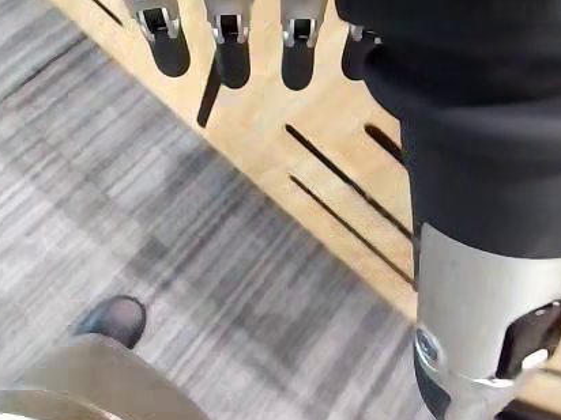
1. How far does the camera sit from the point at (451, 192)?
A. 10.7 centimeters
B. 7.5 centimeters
B
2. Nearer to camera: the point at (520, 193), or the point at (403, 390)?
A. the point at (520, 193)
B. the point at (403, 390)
A
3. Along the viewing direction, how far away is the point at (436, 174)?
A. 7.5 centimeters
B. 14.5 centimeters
A
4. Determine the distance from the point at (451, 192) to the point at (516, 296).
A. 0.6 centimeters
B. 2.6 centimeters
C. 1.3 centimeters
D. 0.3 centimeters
B
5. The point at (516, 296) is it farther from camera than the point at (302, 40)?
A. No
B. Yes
A
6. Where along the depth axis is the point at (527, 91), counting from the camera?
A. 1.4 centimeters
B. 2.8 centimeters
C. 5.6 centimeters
C
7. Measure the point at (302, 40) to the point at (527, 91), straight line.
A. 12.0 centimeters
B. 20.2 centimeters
A
